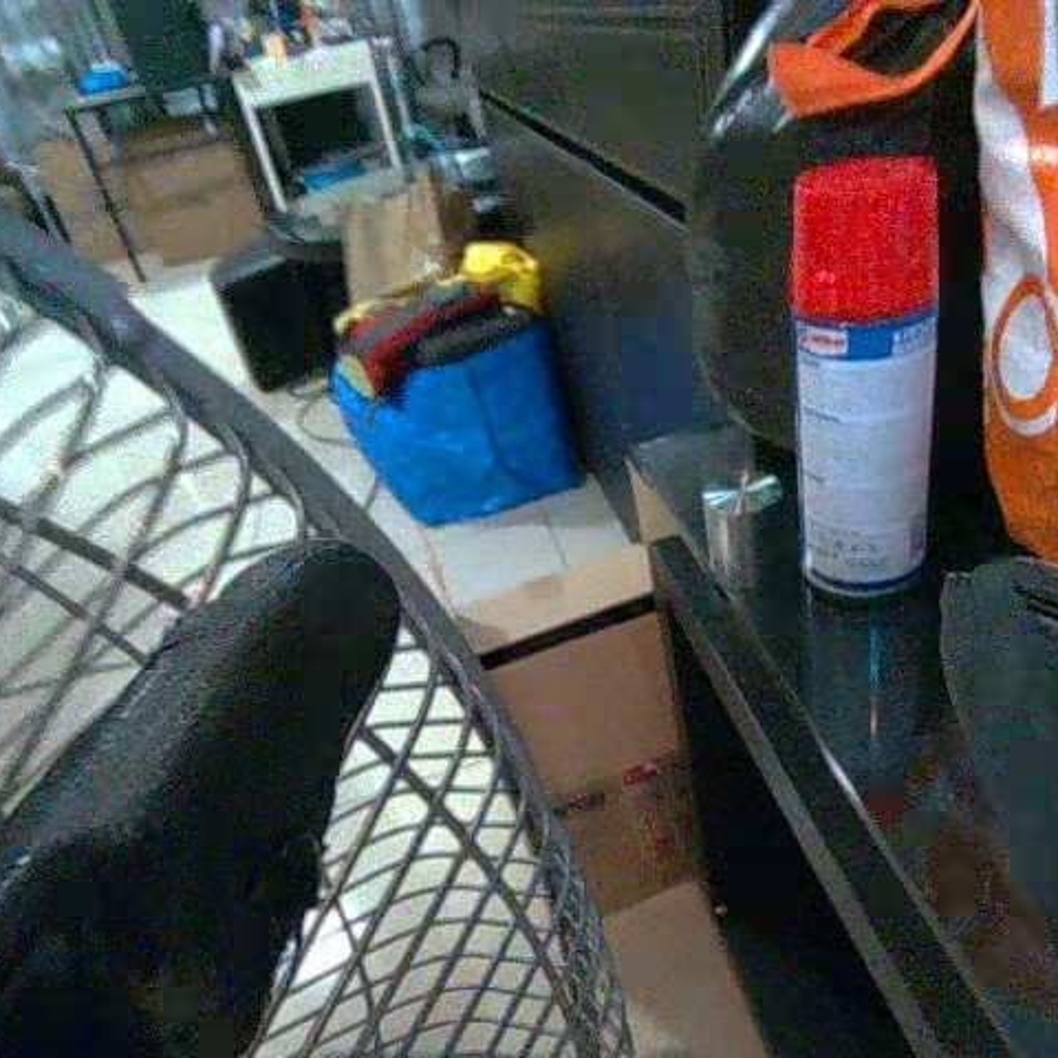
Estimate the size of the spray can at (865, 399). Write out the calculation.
True size ≈ 19.0 cm
Endpoints: (865, 157), (865, 589)
Size in pixels = 589 - 157 = 432 px
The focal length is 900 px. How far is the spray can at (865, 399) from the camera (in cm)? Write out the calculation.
Distance = focal length * true size / size in pixels = 900 * 19.0 / 432 = 39.6 cm
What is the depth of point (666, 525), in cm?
54.7
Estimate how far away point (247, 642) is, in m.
0.075
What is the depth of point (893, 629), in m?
0.406
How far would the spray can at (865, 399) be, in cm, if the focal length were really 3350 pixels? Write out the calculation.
Distance = focal length * true size / size in pixels = 3350 * 19.0 / 432 = 147.3 cm
